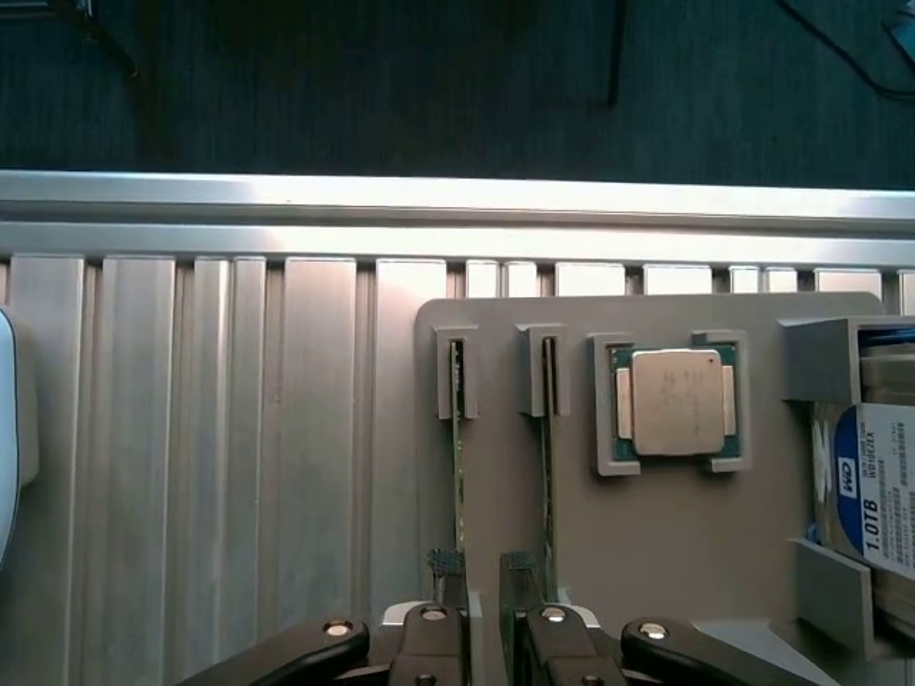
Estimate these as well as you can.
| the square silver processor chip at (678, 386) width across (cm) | 3.8 |
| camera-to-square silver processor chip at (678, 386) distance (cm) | 22.9 |
